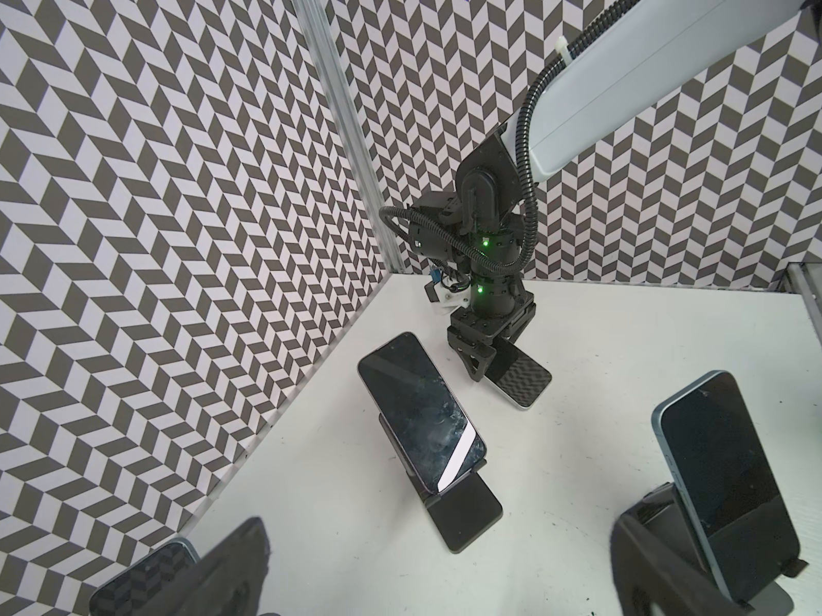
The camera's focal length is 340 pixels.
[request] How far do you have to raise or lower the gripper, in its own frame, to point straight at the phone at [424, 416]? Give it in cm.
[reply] Down by 14.1 cm.
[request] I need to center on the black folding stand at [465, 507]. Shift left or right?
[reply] Right.
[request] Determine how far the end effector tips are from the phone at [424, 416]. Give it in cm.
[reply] 25.0 cm.
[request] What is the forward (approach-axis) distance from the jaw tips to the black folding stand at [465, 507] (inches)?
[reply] 7.7 in.
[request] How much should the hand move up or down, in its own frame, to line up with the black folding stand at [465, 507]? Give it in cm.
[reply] Down by 25.1 cm.
